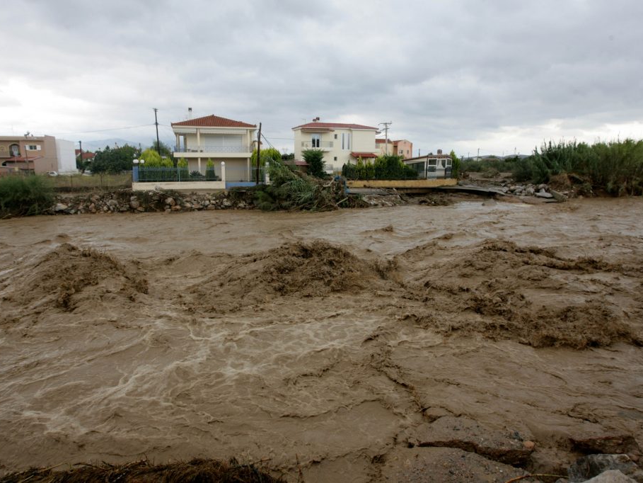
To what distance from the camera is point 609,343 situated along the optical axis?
5145 mm

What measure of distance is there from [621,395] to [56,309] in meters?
7.46

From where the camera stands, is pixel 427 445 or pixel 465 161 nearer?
pixel 427 445

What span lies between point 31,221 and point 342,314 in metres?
18.3

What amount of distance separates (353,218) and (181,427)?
15502 mm

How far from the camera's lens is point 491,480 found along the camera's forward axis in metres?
2.72

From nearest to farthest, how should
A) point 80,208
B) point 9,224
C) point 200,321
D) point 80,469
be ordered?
1. point 80,469
2. point 200,321
3. point 9,224
4. point 80,208

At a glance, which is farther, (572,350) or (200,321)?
(200,321)

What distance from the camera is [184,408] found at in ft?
12.9

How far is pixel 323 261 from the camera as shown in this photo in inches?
316

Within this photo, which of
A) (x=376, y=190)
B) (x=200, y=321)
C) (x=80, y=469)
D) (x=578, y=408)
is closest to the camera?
(x=80, y=469)

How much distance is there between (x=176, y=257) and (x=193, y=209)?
1280cm

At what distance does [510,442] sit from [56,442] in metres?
3.73

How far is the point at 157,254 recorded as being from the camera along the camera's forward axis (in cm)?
1084

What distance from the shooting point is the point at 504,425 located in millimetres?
3532

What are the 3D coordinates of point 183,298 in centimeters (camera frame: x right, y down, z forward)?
(-241, 99, 709)

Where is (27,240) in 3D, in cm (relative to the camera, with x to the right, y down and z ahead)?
(-982, -4, 1344)

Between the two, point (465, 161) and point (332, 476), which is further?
point (465, 161)

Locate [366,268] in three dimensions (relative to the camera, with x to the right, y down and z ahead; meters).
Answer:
(0.91, 0.53, 8.35)

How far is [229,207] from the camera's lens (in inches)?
909

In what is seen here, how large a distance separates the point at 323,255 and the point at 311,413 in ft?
15.5

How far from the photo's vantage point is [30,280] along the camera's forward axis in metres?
7.44

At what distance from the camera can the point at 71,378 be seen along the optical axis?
4.50 meters
